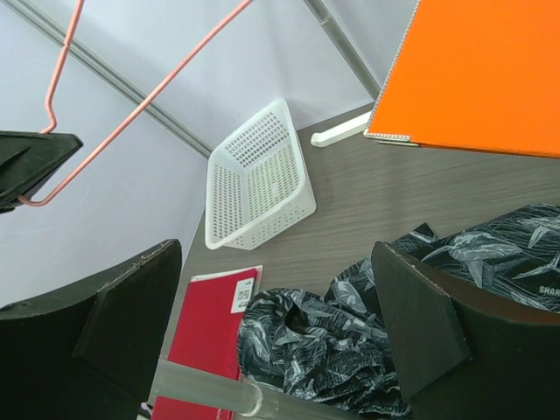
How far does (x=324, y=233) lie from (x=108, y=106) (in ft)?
2.144

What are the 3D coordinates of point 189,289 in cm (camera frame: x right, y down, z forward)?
(-23.0, 19.9, 85.5)

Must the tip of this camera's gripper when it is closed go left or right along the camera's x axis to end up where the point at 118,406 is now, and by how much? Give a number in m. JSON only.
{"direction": "left", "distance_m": 0.042}

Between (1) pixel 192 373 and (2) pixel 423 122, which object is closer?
(2) pixel 423 122

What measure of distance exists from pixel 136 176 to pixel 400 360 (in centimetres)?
91.8

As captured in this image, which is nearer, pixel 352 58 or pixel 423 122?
pixel 423 122

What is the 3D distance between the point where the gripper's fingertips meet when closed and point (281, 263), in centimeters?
56.3

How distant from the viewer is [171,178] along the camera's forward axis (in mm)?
996

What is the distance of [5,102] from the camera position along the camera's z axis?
71.7 centimetres

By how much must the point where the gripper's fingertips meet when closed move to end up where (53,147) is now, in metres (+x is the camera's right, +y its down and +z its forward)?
(-0.190, -0.071, 0.139)

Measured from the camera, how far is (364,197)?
0.653 meters

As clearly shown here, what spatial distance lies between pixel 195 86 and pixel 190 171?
0.274 meters

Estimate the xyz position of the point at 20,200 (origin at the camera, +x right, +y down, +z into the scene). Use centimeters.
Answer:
(-23.1, -0.8, 30.0)

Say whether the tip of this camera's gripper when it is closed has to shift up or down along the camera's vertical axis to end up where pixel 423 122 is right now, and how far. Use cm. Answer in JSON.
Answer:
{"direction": "up", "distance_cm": 5.4}

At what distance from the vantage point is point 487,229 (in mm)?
462

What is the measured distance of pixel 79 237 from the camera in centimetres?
78.5

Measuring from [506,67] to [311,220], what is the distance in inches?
23.23

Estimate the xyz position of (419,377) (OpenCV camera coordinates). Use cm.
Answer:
(4.0, 4.9, 9.9)

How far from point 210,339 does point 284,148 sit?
0.497 m

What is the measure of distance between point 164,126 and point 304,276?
637 millimetres

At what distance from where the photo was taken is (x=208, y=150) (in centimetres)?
108.8

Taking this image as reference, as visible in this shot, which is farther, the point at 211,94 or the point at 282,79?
the point at 211,94

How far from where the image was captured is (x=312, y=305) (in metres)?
0.495

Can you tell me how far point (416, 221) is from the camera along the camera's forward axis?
0.555 meters

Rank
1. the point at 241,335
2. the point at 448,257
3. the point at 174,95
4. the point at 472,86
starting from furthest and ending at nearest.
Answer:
the point at 174,95, the point at 241,335, the point at 448,257, the point at 472,86

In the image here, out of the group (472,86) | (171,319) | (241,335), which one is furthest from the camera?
(171,319)

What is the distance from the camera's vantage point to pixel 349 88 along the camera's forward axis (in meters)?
0.769
